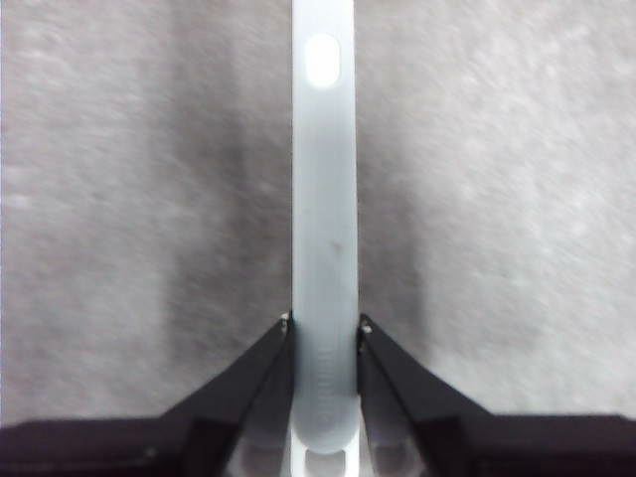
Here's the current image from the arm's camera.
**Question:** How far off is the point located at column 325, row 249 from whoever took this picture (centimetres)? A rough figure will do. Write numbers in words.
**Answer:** twelve centimetres

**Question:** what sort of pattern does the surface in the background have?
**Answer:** mottled grey speckles

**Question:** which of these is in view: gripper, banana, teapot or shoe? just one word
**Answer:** gripper

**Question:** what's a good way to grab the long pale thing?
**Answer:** pinch it across its narrow sides

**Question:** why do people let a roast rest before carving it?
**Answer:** resting helps the meat hold on to its juices when it's cut.

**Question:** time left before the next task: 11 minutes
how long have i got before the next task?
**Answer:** 11 minutes

